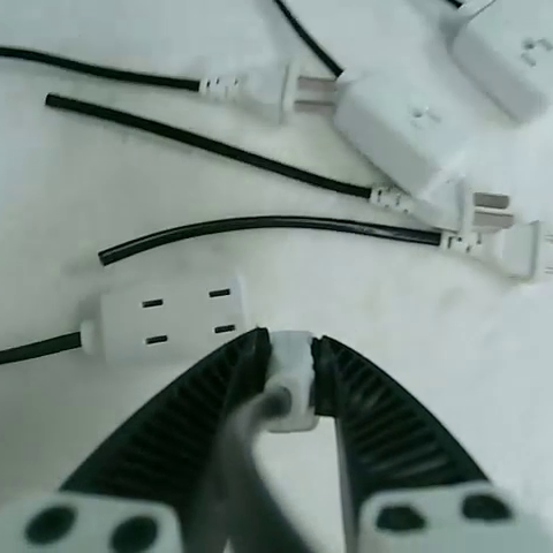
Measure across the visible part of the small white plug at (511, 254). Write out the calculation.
Real span: about 2.0 cm
Opposite edges: (508, 228), (514, 279)
Span in pixels = sqrt((514 - 508)^2 + (279 - 228)^2) = 51 px
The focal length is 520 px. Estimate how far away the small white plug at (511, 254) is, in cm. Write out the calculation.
Depth = focal length * real span / span in pixels = 520 * 2.0 / 51 = 20.4 cm
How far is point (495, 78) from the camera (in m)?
0.21
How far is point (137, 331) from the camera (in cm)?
18.0
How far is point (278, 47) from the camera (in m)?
0.21
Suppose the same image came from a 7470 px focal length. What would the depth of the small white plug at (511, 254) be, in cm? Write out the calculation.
Depth = focal length * real span / span in pixels = 7470 * 2.0 / 51 = 292.9 cm
